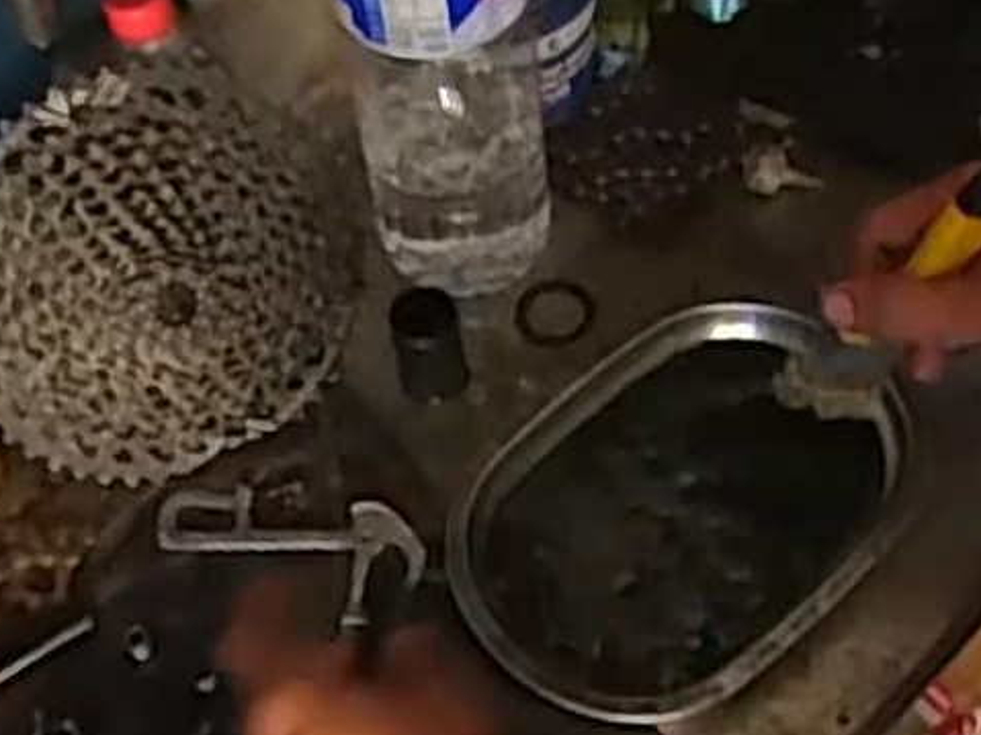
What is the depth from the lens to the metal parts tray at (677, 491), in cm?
66.8
